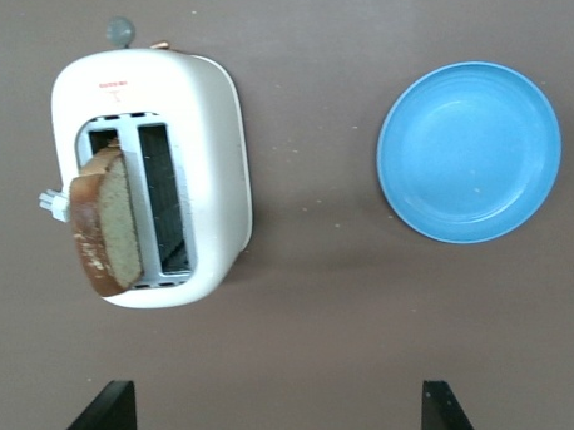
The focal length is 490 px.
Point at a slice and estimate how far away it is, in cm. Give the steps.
Position in the image: (102, 220)
Edges: (92, 158), (115, 294)
Size in the image = √((115 − 92)² + (294 − 158)²) = 138 px
Actual size ≈ 10.6 cm
Depth = focal length × actual size / size in the image = 490 × 10.6 / 138 = 37.6 cm
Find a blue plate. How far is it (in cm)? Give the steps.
Position in the image: (470, 139)
Edges: (377, 152), (560, 152)
Size in the image = 560 − 377 = 183 px
Actual size ≈ 19.8 cm
Depth = focal length × actual size / size in the image = 490 × 19.8 / 183 = 53.0 cm
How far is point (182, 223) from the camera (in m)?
0.452
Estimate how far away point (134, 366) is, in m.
0.623
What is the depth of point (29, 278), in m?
0.600
